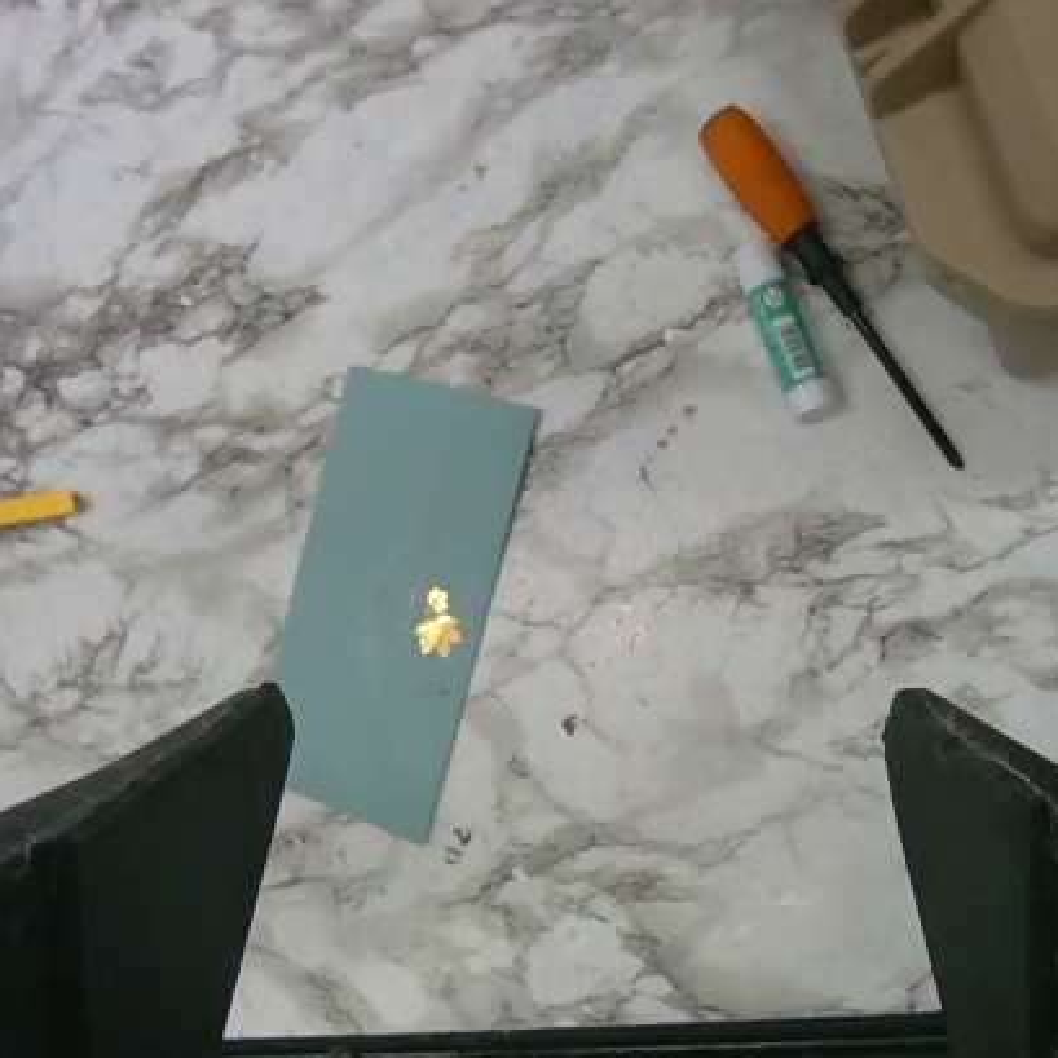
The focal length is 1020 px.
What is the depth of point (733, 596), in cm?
46.0
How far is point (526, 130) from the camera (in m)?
0.501
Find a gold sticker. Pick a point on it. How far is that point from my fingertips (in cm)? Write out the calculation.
Where the fingertips would meet: pixel (583, 714), depth: about 14.9 cm
Gold sticker: pixel (433, 624), depth: about 50.4 cm
Ahead = object depth - fingertip depth = 50.4 - 14.9 = 35.5 cm
Right of the fingertips: about -8.9 cm
Down from the fingertips: about 0.2 cm
Straight-line distance = sqrt(ahead^2 + right^2 + down^2) = sqrt(35.5^2 + (-8.9)^2 + 0.2^2) = 36.6 cm
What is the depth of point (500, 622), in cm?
49.5
